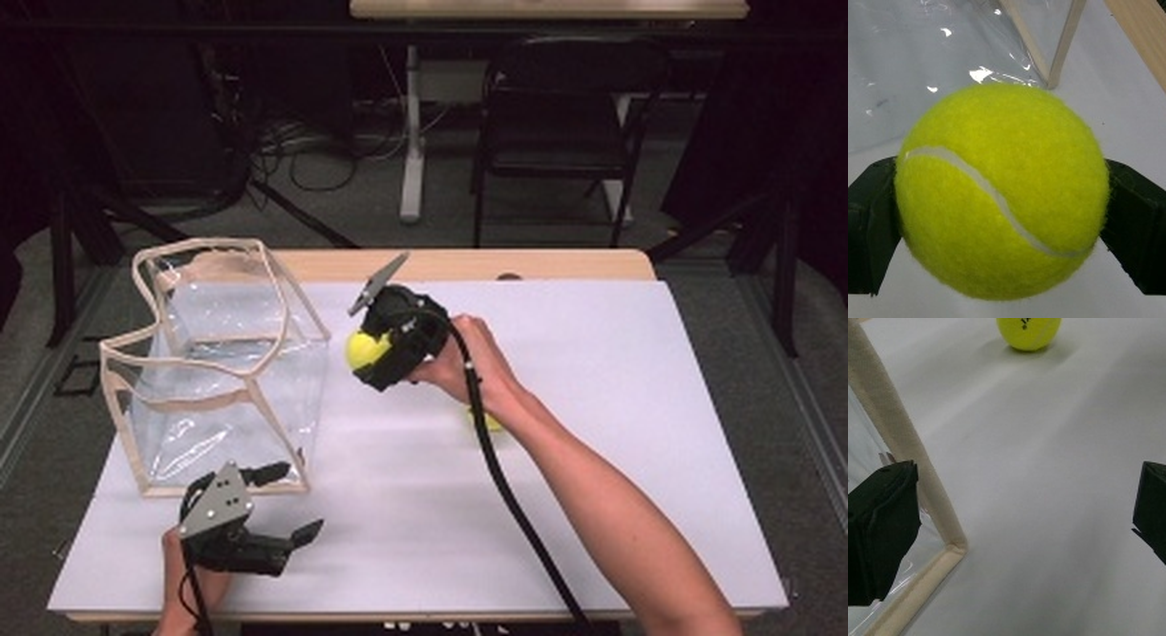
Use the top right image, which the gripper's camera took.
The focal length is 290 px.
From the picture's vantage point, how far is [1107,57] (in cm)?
31.7

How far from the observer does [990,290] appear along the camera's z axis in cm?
7.1

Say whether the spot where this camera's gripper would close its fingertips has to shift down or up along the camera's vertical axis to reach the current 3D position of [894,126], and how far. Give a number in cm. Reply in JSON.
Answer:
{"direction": "up", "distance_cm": 3.4}

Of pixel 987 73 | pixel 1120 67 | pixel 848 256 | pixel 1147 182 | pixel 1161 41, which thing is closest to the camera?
pixel 848 256

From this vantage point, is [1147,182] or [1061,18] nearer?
[1147,182]

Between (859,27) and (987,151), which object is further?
(859,27)

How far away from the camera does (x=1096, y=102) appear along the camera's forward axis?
0.293 m

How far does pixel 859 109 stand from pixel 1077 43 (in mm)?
231

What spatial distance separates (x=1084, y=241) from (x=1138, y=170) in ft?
0.752

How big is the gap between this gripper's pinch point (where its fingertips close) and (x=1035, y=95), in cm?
4.2

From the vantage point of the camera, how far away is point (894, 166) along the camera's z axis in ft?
0.279

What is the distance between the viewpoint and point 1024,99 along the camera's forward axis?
0.078 m

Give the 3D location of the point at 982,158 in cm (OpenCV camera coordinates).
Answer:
(-0.6, 0.0, 6.6)

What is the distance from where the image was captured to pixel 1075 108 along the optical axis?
28.5cm

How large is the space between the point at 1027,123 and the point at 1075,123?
15 millimetres

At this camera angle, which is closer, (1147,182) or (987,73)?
(1147,182)

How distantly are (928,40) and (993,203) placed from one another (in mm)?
253

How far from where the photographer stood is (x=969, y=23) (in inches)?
11.39

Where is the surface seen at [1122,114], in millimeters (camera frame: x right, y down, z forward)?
(112, -43, 296)

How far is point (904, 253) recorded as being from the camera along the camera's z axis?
0.677 ft

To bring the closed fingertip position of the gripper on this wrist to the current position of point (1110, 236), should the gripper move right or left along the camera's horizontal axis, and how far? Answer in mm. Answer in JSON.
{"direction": "right", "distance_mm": 35}

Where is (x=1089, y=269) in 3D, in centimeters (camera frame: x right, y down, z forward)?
(6.5, 8.8, 23.7)

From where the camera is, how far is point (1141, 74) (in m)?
0.319

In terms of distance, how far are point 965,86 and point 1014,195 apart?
0.217 m

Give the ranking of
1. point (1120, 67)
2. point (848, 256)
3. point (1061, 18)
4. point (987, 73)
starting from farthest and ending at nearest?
point (1120, 67)
point (987, 73)
point (1061, 18)
point (848, 256)

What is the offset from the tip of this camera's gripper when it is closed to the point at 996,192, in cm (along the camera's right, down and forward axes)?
(0.3, 0.1, -4.8)
